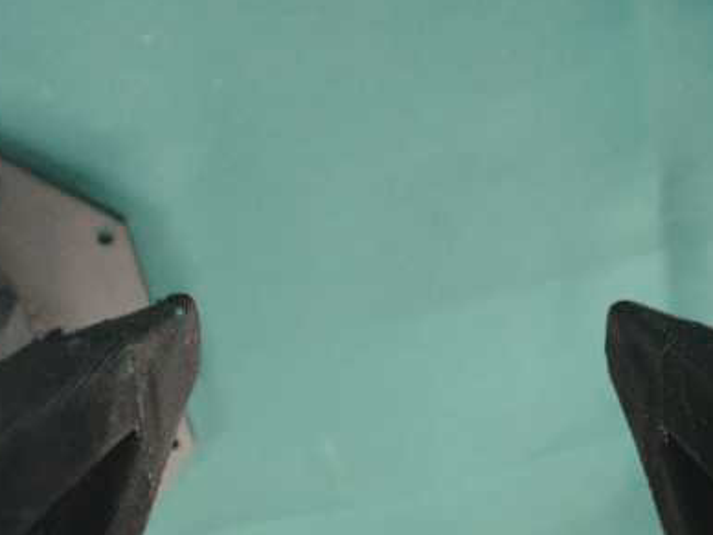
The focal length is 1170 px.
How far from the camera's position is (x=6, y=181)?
37.0 centimetres

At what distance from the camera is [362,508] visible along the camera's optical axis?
0.454 metres

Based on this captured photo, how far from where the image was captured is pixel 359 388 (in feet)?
1.419

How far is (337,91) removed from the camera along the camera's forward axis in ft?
1.271

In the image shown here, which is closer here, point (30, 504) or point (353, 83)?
point (30, 504)

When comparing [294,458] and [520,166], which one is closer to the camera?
[520,166]

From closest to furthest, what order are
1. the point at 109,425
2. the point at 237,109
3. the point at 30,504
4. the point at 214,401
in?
the point at 30,504
the point at 109,425
the point at 237,109
the point at 214,401

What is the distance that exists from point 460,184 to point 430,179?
0.035 feet

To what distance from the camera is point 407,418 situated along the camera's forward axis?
0.440m

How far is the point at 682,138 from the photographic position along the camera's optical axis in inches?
16.15

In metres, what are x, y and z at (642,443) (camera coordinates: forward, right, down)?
(0.151, 0.037, 0.023)

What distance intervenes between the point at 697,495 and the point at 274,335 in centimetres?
29.2

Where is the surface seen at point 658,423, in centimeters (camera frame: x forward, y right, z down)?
(14.3, 3.7, 1.9)

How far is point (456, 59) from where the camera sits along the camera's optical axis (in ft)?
1.274

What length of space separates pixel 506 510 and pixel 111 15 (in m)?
0.240

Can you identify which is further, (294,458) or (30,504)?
(294,458)

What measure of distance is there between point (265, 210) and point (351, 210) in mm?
30

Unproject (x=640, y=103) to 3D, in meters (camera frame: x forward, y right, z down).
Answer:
(0.403, 0.098, -0.057)

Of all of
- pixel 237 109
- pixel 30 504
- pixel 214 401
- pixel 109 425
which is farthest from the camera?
pixel 214 401

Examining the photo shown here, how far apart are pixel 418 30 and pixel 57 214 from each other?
130 mm

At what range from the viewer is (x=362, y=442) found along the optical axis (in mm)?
442

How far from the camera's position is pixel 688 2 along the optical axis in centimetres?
39.2

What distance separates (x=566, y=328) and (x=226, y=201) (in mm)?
135
